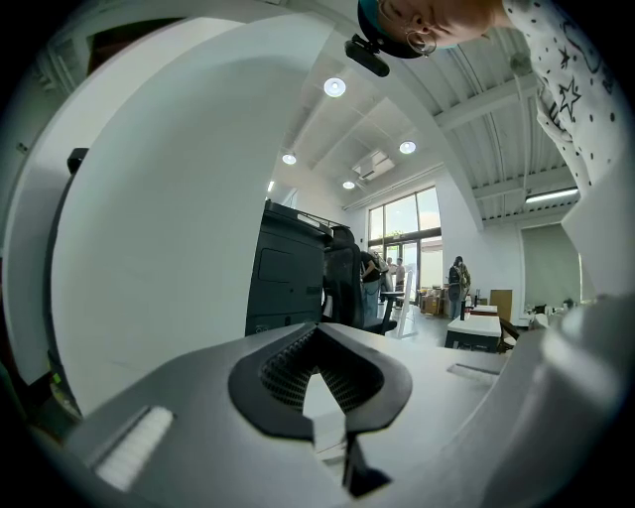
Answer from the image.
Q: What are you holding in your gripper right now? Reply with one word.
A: Nothing
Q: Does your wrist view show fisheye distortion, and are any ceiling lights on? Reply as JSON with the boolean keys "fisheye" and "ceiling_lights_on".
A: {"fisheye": true, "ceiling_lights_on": true}
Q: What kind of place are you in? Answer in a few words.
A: A bright indoor workspace with high ceilings
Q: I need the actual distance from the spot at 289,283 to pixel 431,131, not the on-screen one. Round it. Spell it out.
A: Four hundred ninety centimetres
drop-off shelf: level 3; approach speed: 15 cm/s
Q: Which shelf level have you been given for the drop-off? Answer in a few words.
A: Level 3
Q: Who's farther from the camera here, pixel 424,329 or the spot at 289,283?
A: Pixel 424,329
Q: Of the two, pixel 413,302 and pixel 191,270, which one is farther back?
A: Pixel 413,302
